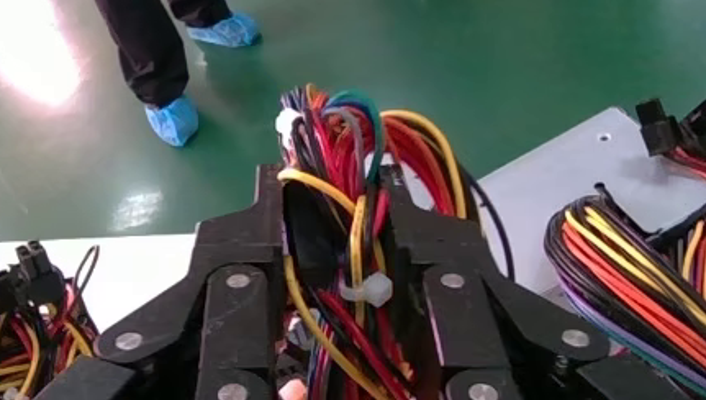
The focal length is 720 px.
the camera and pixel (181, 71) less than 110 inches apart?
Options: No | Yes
Yes
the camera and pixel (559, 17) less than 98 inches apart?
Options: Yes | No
Yes
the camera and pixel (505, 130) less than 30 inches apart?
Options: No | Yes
No
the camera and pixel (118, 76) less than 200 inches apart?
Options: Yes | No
Yes
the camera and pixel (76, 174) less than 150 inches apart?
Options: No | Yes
Yes
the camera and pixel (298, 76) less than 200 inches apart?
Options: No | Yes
Yes
